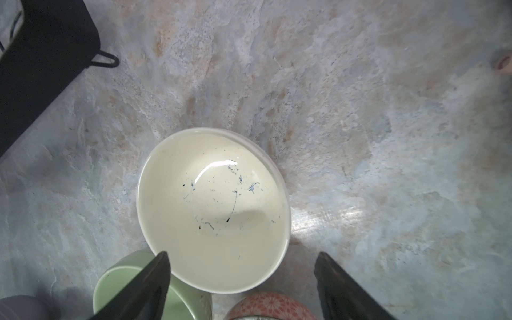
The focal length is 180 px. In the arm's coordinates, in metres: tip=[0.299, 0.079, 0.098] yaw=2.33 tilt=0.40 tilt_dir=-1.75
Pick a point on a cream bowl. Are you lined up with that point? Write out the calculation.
Cream bowl: pixel (213, 210)
Going straight down, the gripper lands at: (265, 208)
Offset right in the picture ~ -0.051 m
Offset up in the picture ~ -0.008 m
Picture right, in the arm's axes = (cos(yaw), sin(yaw)) = (cos(2.33), sin(2.33)) = (-0.688, 0.725)
Picture up, in the arm's axes = (-sin(yaw), cos(yaw)) = (-0.725, -0.688)
Move = offset right * picture right + offset up * picture up = -0.051 * (-0.688, 0.725) + (-0.008) * (-0.725, -0.688) = (0.041, -0.031) m
New position = tip + move = (0.299, 0.079) + (0.041, -0.031) = (0.340, 0.048) m
Length of the move = sqrt(0.041**2 + (-0.031)**2) = 0.051 m
Lined up (within 0.02 m)? 0.051 >= 0.02, so no
